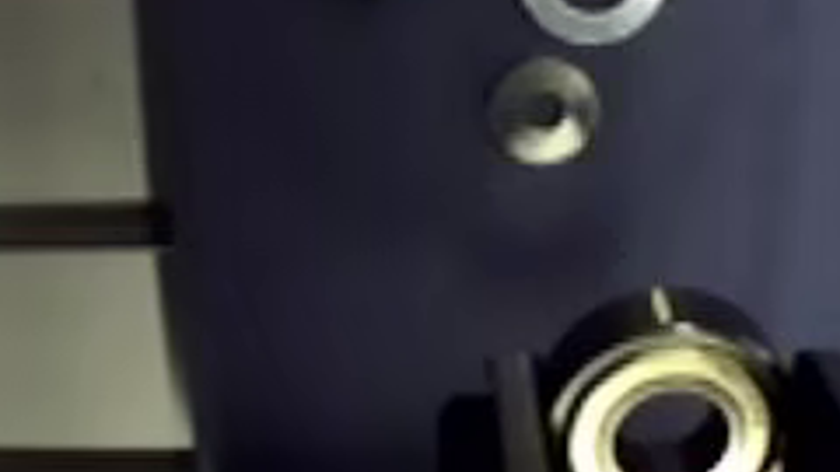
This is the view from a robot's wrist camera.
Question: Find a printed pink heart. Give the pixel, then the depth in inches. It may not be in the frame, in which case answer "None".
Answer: None

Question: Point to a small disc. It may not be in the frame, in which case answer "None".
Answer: x=537, y=113

